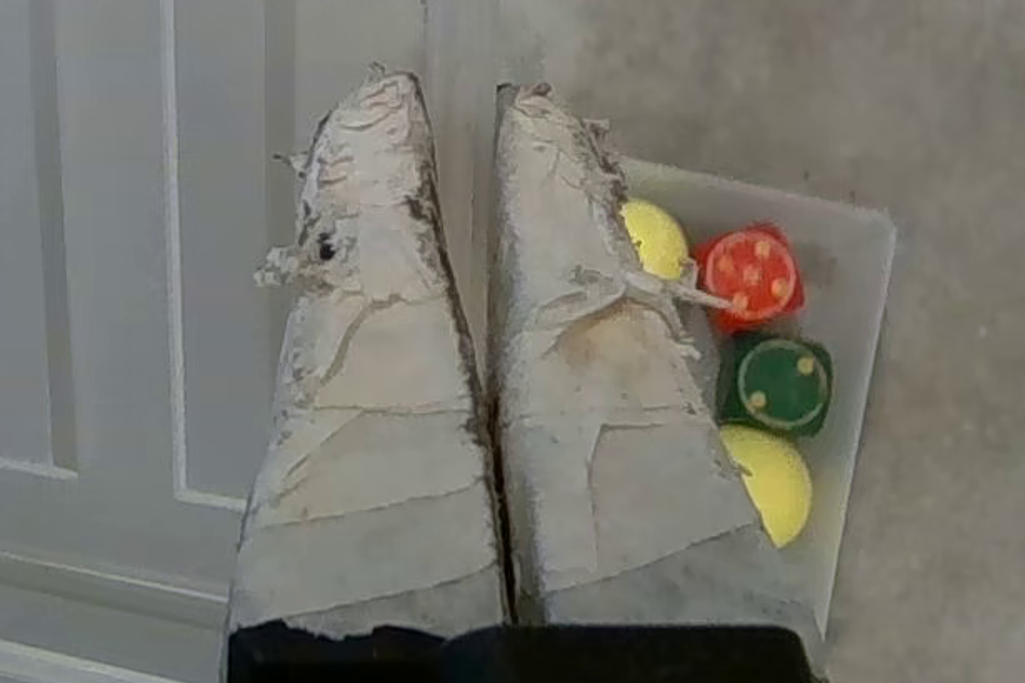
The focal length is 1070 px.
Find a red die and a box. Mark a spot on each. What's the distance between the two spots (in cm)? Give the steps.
Red die: pixel (750, 274), depth ≈ 57.7 cm
Box: pixel (869, 244), depth ≈ 55.2 cm
Difference across the image ≈ 5.6 cm
Depth difference = 57.7 − 55.2 = 2.5 cm
Total distance = √(difference across the image² + depth difference²) = √(5.6² + 2.5²) = 6.1 cm
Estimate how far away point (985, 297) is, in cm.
60.8
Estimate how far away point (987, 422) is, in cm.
59.6
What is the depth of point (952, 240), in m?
0.616
